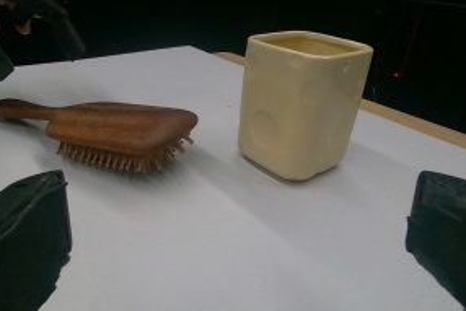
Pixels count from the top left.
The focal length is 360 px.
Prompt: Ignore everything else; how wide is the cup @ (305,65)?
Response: The estimated width of the cup @ (305,65) is 9.5 cm.

